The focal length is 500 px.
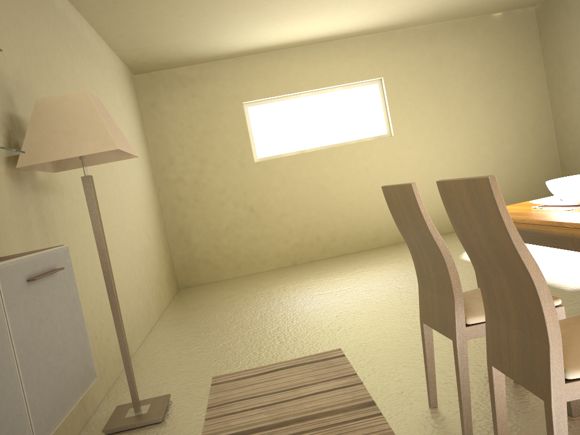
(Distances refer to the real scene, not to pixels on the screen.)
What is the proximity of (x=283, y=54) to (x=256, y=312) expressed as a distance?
12.8 ft

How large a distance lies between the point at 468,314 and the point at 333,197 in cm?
523

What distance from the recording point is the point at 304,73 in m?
7.03

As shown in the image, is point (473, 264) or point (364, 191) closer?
point (473, 264)

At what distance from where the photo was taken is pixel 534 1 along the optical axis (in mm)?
7043

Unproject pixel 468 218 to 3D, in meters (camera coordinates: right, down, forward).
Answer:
(0.53, 0.00, 1.49)

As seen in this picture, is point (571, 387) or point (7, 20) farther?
point (7, 20)

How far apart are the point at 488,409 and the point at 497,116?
19.9 ft

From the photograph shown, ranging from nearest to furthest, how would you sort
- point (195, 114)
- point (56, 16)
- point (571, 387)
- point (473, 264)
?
point (571, 387)
point (473, 264)
point (56, 16)
point (195, 114)

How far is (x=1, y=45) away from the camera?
272cm

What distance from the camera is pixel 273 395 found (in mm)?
2728

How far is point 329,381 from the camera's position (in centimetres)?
276

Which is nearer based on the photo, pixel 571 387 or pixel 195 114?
pixel 571 387

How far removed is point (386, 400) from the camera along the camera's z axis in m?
2.41

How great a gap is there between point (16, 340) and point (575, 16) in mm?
7386

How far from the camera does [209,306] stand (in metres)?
5.43

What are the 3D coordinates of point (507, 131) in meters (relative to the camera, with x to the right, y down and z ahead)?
(3.17, -1.25, 7.34)

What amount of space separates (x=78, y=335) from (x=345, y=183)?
552 cm

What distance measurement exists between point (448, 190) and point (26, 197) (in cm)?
217

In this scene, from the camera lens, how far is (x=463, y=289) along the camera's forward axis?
4.11 metres

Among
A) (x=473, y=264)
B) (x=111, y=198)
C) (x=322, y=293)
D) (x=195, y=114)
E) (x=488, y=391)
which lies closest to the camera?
(x=473, y=264)

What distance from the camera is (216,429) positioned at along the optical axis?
244cm

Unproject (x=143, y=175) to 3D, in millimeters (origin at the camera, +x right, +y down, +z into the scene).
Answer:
(-1756, -504, 6001)
